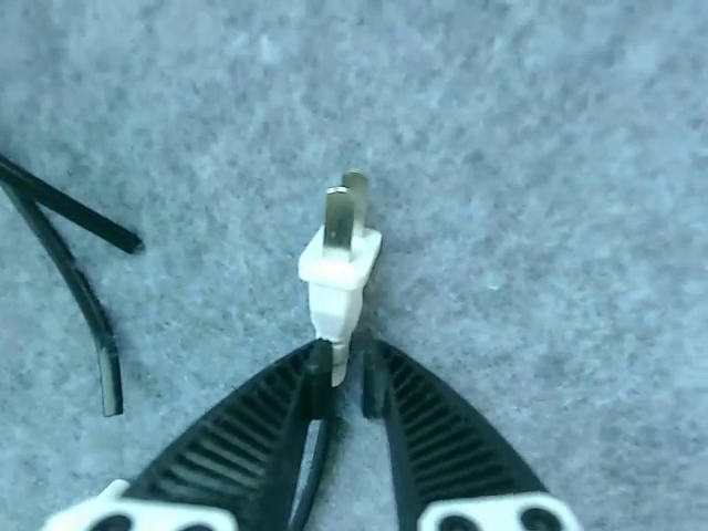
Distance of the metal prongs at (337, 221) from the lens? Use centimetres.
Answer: about 9.8 cm
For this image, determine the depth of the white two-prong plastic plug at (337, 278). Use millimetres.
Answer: about 101 mm
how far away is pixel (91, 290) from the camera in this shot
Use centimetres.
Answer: about 13.7 cm
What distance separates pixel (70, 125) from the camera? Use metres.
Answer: about 0.125 m
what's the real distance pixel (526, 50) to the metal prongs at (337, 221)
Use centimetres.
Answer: about 5.1 cm
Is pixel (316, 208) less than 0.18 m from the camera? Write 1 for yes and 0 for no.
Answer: 1
